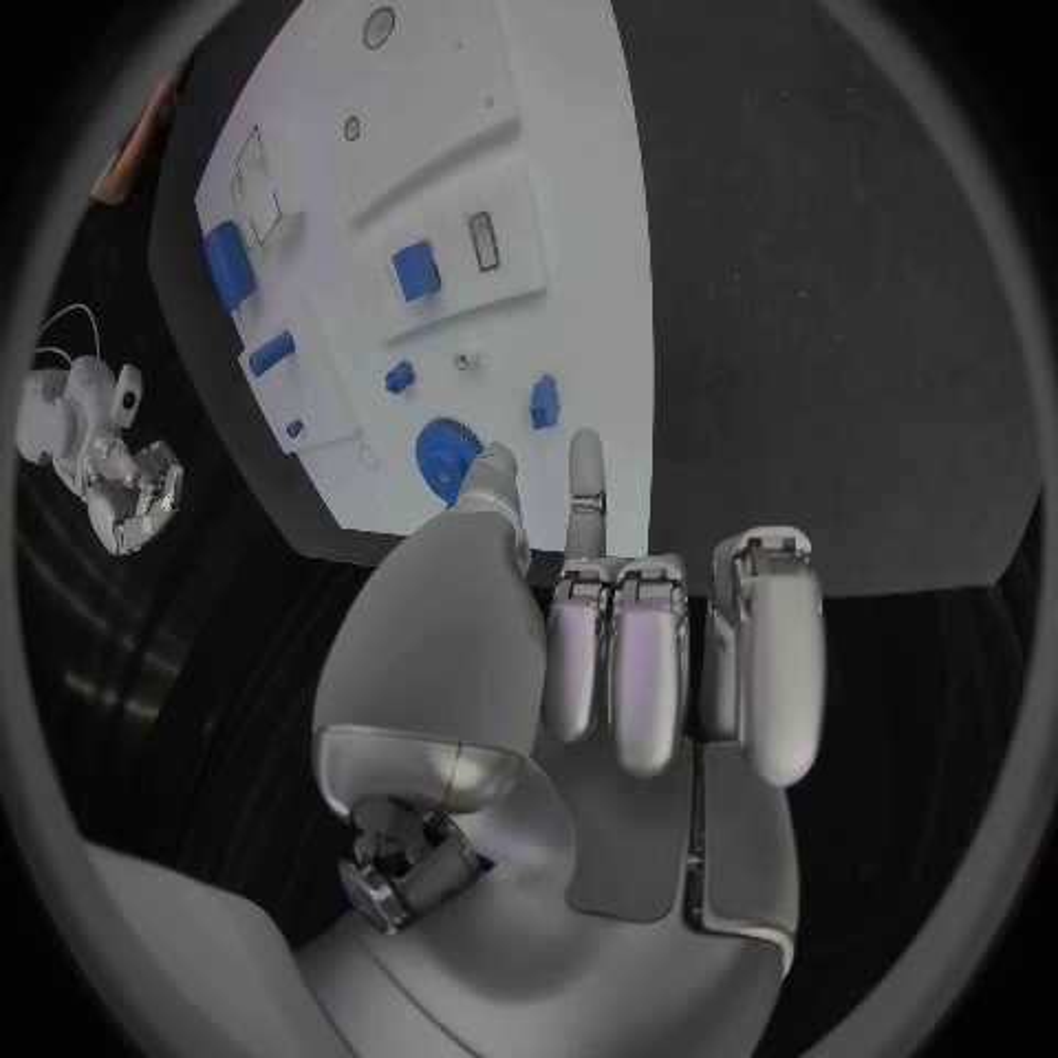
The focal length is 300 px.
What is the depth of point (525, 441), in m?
0.192
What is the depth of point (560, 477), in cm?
20.1
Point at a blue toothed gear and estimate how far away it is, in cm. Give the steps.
Location: (446, 450)
Edges: (428, 485), (460, 425)
Size in pixels = √((460 - 428)² + (485 - 425)²) = 68 px
Real size ≈ 4.5 cm
Distance = focal length · real size / size in pixels = 300 · 4.5 / 68 = 19.9 cm
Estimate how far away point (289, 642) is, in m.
0.816
